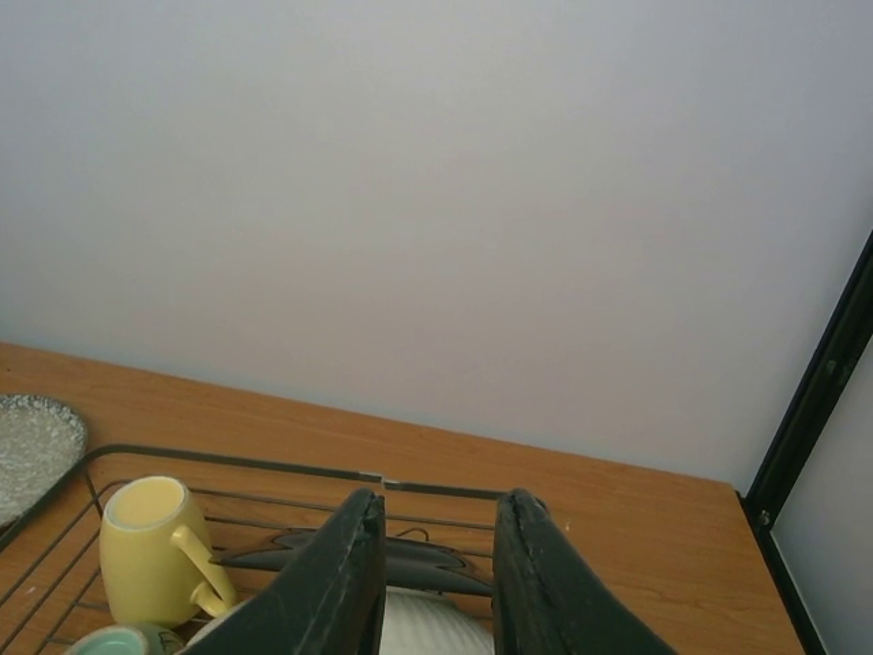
<question>Going by the picture, should the mug be shifted right or left to make it less off-centre?</question>
<answer>right</answer>
<question>If one sentence says the mug is not left of centre and another says the mug is not right of centre, which sentence is correct, the second or the first?</question>
<answer>the second</answer>
